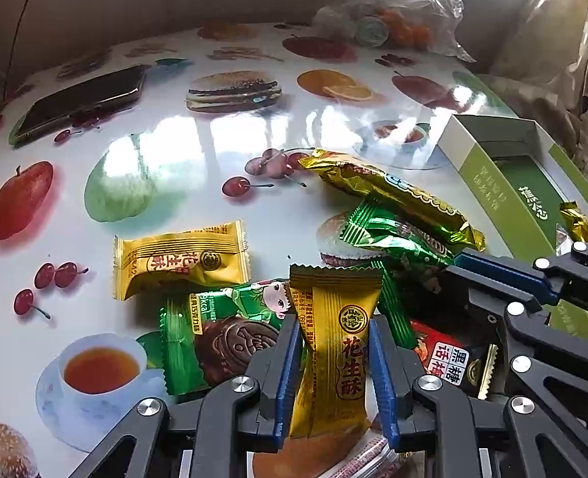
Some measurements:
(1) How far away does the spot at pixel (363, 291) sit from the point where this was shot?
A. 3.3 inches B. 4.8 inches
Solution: B
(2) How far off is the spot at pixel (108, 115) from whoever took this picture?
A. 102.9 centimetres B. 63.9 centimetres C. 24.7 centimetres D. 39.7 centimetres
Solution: C
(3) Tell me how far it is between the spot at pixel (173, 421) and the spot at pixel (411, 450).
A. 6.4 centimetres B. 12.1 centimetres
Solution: A
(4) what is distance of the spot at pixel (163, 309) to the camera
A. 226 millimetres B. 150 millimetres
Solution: B
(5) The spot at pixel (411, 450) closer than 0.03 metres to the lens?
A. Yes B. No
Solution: B
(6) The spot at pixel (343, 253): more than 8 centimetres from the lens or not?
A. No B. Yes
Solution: B
